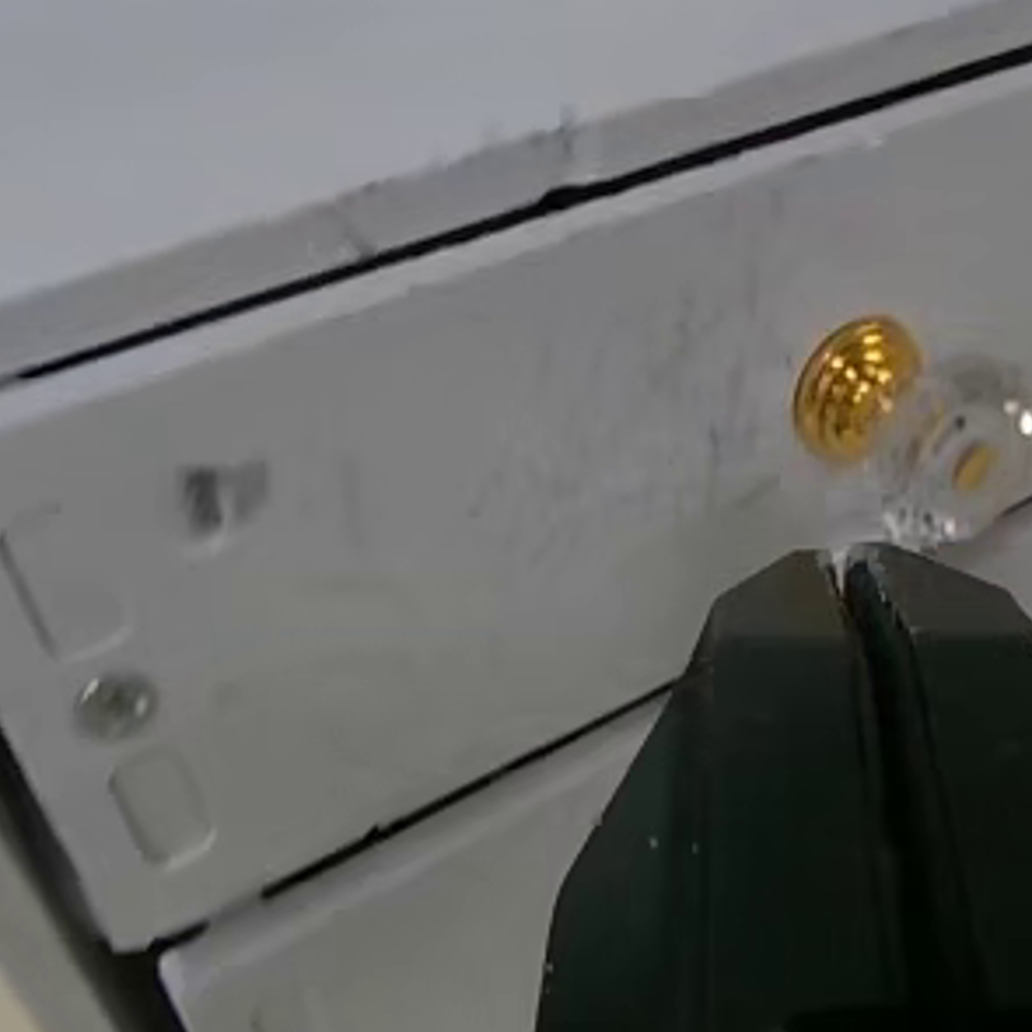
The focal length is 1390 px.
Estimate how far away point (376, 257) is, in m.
0.100
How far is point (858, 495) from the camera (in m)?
0.136
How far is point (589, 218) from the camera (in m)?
0.108
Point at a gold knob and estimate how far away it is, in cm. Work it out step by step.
Location: (865, 365)
Edge pixels: (811, 448), (893, 318)
Size in the image = sqrt((893 - 811)**2 + (448 - 318)**2) = 154 px
Actual size ~ 1.4 cm
Depth = focal length * actual size / size in the image = 1390 * 1.4 / 154 = 12.6 cm
